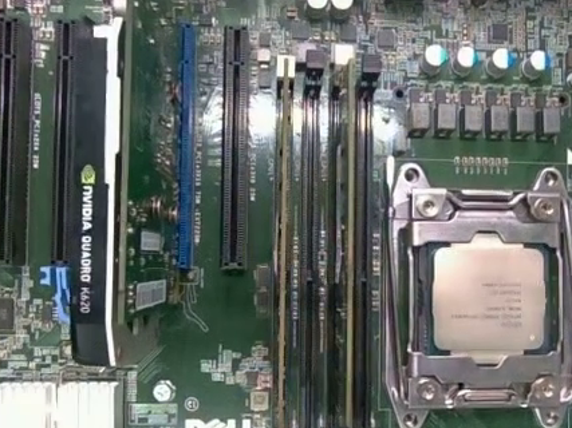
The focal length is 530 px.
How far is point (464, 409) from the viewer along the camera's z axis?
196 millimetres

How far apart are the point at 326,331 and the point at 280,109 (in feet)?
0.28

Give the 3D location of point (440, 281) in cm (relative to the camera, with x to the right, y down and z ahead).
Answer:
(5.8, 2.5, 19.5)

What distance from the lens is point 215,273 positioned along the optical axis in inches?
7.93

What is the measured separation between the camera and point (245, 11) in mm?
212

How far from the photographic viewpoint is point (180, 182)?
19.6cm

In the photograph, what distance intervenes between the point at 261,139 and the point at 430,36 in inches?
3.10

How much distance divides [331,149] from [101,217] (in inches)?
3.88

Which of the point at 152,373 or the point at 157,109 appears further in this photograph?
the point at 152,373

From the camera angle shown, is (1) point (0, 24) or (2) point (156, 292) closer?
(2) point (156, 292)

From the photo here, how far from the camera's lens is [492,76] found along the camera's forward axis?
0.689 feet

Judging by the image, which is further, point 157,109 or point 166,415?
point 166,415

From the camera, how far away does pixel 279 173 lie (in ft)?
0.67

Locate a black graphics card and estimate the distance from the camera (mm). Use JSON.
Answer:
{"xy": [91, 191], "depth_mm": 134}

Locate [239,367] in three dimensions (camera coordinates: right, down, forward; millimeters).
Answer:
(-18, 58, 198)

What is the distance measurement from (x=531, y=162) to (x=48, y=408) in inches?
7.97

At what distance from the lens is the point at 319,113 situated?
205 mm

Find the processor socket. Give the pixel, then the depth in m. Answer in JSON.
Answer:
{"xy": [490, 297], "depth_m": 0.193}

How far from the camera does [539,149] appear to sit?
0.21 meters
